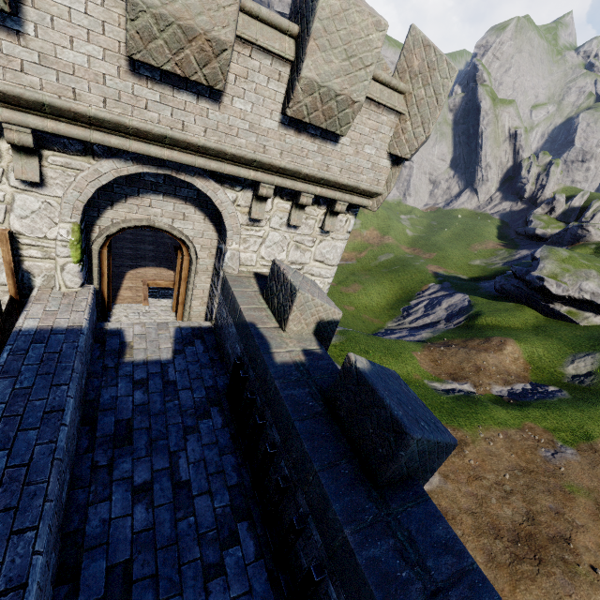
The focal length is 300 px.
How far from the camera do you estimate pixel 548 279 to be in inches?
1344

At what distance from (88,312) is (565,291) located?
43.9 m

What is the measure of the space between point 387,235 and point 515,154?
137 ft

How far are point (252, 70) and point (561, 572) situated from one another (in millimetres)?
22871

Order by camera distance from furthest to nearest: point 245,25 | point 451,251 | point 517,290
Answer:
point 451,251, point 517,290, point 245,25

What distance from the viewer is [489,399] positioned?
81.7 ft

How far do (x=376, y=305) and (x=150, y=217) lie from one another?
45046 mm

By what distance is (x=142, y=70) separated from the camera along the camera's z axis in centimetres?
454

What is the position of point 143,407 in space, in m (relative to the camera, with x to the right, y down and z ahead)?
(-2.86, 1.97, 5.50)

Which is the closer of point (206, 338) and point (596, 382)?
point (206, 338)

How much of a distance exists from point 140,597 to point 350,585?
245 centimetres

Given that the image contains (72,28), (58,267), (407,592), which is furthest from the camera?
(58,267)

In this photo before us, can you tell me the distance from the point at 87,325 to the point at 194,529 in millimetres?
3854

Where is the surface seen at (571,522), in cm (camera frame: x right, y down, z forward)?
(1445, 1185, 1597)

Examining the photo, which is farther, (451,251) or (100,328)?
(451,251)

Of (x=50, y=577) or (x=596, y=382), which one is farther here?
(x=596, y=382)

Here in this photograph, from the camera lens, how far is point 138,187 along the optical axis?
6.38m

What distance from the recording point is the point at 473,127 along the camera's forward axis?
7981cm

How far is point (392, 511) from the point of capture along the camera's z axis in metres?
3.42

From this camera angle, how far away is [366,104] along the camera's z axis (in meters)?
6.18

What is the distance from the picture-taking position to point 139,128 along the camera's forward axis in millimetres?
4867

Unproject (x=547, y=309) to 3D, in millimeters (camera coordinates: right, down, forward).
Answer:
(30015, 1192, 36312)

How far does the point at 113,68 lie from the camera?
4402 millimetres
